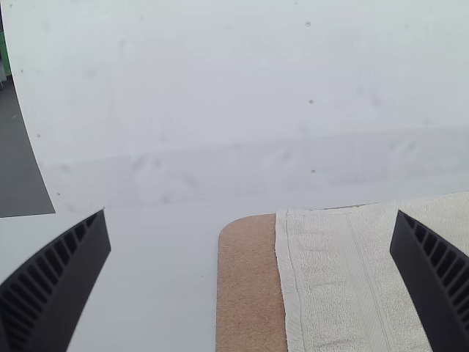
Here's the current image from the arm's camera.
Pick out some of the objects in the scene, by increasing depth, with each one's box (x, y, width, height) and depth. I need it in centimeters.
brown cork board: [216, 214, 71, 138]; 34.5 cm
white towel: [276, 194, 193, 158]; 35.6 cm

